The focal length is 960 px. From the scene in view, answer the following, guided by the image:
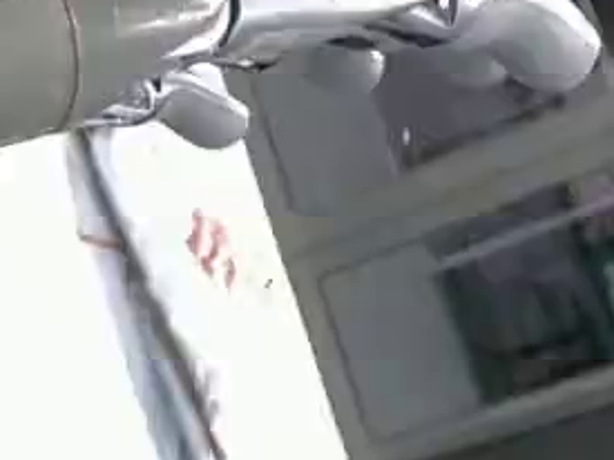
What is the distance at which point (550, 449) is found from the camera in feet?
0.748

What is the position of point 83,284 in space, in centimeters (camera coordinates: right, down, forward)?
(-10.6, 2.7, 46.5)

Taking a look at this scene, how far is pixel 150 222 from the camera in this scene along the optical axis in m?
0.504

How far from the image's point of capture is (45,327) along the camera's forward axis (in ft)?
1.415

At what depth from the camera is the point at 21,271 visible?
432 millimetres

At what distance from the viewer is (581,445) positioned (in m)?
0.225

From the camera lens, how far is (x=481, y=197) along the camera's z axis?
2.206 meters

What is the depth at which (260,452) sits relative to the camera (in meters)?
0.497

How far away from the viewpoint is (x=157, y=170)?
0.536 meters

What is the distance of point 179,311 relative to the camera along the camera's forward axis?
0.490 metres
